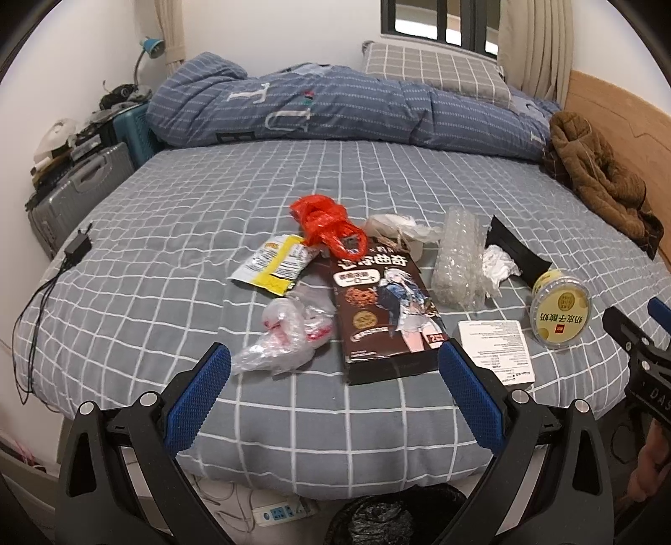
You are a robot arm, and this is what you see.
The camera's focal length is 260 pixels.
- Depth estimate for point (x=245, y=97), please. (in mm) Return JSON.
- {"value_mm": 687}
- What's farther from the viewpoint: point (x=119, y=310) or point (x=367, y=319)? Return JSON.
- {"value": "point (x=119, y=310)"}
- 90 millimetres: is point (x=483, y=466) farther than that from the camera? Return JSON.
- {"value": true}
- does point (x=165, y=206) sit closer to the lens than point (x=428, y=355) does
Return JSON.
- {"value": false}
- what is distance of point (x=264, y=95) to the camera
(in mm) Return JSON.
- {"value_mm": 677}
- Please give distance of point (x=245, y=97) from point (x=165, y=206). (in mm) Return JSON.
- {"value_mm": 509}
